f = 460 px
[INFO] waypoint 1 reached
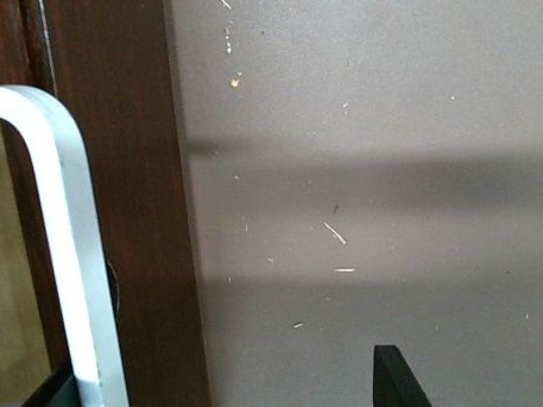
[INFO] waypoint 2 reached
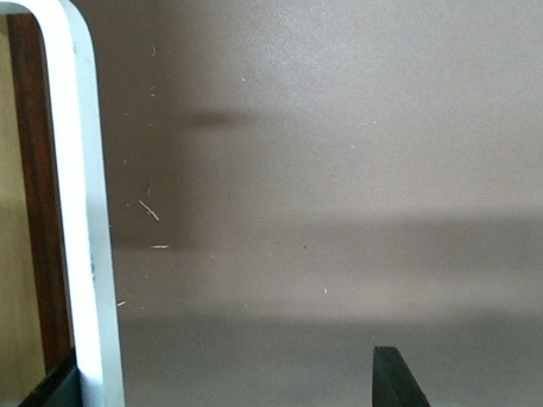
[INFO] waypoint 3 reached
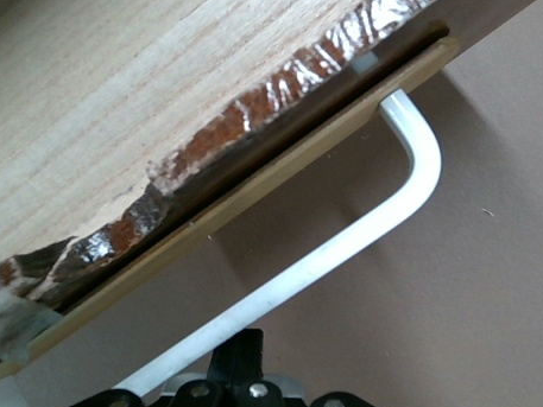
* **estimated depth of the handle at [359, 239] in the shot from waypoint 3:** 0.133 m
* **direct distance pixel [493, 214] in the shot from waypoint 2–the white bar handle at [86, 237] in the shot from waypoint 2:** 0.208 m
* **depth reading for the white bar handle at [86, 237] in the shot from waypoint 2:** 0.122 m
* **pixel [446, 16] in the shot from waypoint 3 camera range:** 0.111 m
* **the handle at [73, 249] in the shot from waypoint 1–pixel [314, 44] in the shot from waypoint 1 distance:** 0.173 m
